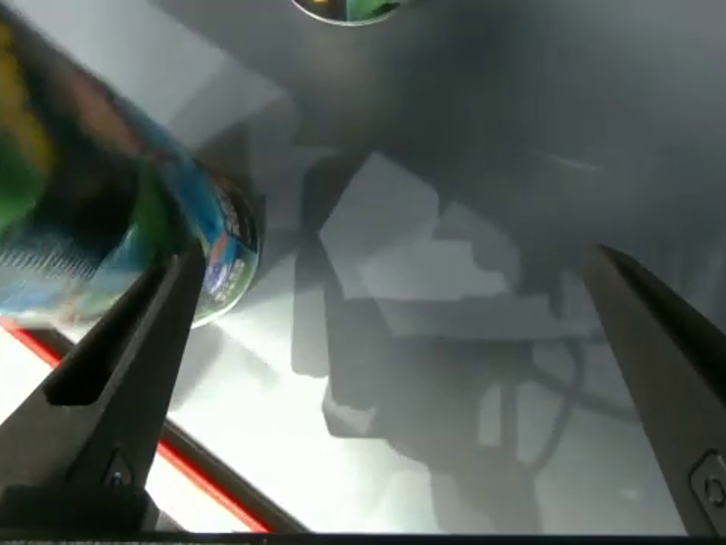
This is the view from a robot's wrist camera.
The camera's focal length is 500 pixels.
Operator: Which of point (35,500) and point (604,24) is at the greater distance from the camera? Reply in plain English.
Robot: Comparing how far point (35,500) and point (604,24) are from the camera, the farther is point (604,24).
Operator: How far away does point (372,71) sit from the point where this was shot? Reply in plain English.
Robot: The depth of point (372,71) is 24 cm.
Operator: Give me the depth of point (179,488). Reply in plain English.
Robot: Point (179,488) appears at a camera distance of 21 cm.
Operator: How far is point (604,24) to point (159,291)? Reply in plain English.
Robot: The direct distance between point (604,24) and point (159,291) works out to 25 cm.
